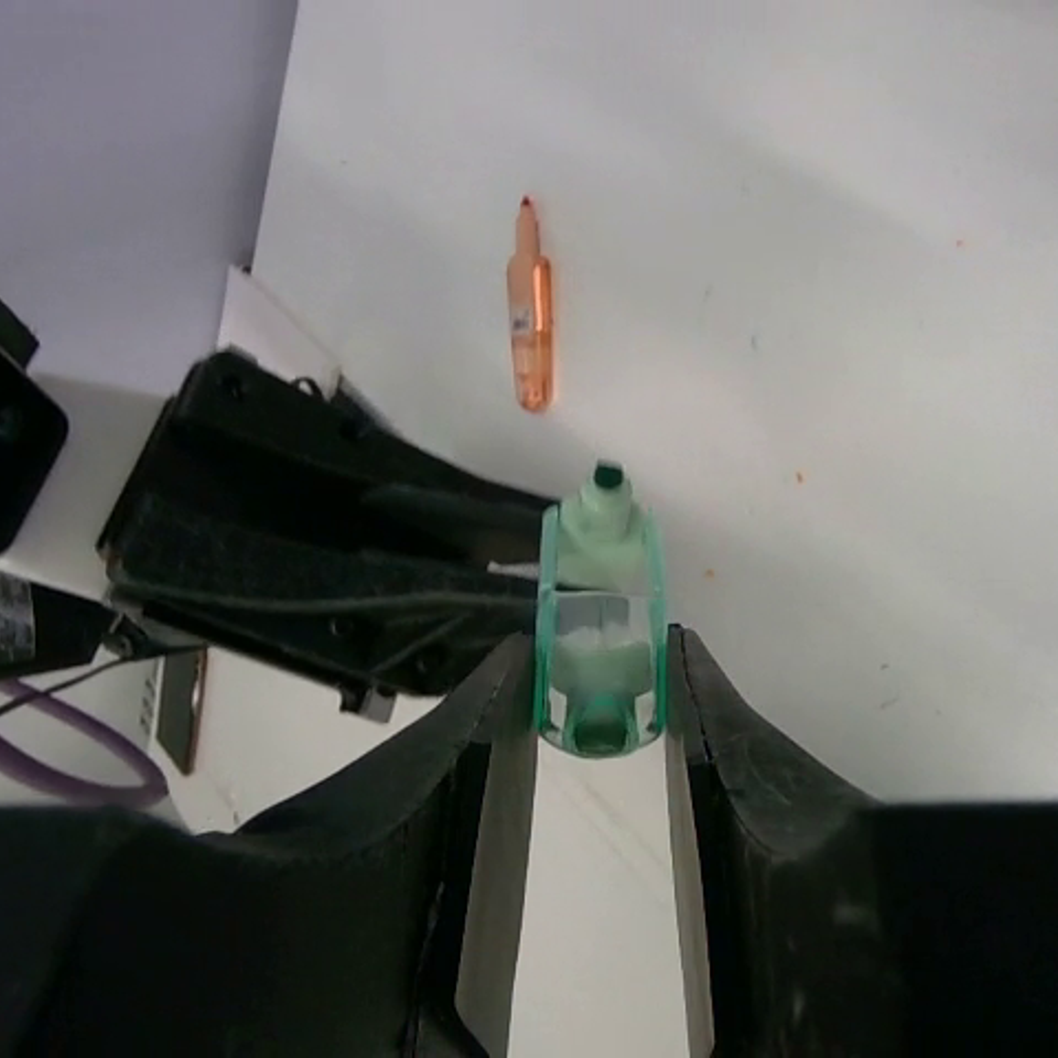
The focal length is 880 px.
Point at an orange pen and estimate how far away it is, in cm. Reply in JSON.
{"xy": [530, 274], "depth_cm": 47.4}
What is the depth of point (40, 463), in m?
0.21
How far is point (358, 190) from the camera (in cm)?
58.8
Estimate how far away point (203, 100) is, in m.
0.63
